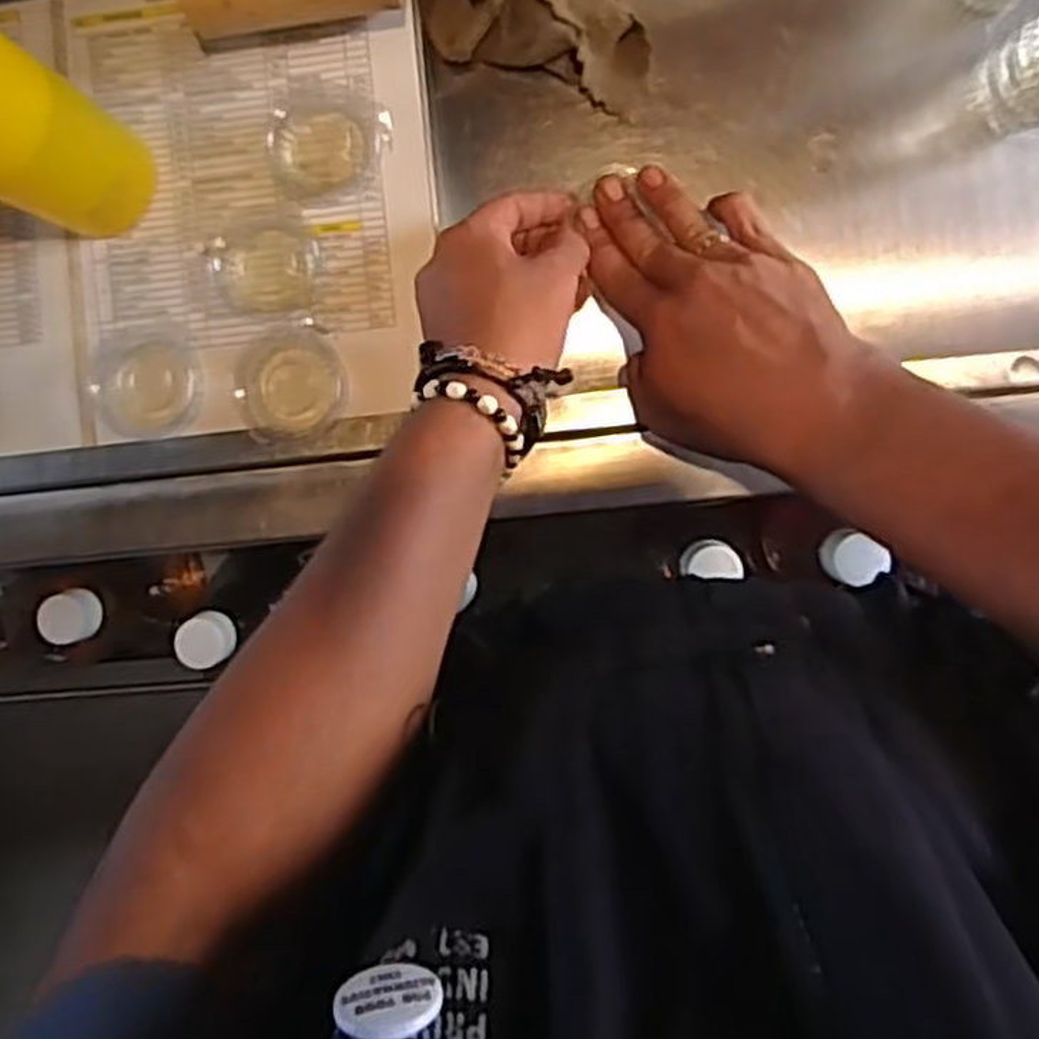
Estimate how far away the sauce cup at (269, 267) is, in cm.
51.8
